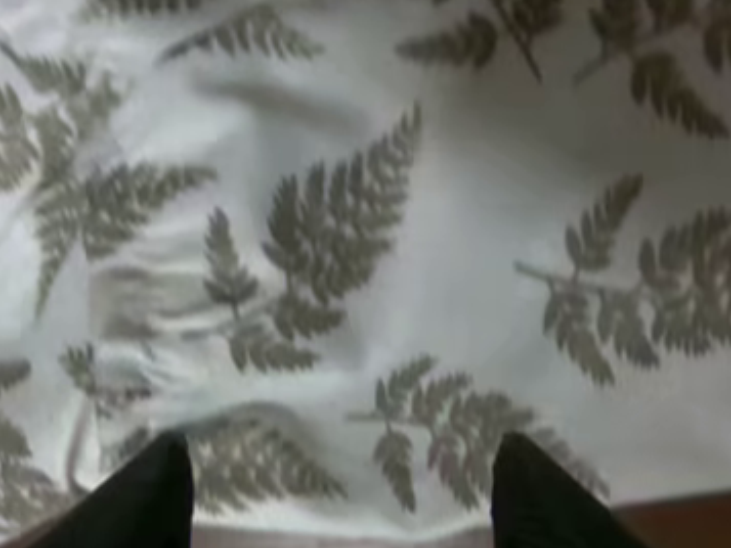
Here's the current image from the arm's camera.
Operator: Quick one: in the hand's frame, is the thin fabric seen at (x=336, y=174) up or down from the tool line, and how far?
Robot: 1.1cm up
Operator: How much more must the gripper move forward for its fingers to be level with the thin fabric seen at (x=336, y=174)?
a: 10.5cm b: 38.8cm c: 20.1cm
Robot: a
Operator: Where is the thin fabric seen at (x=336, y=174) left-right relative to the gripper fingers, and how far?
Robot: 0.2cm to the left
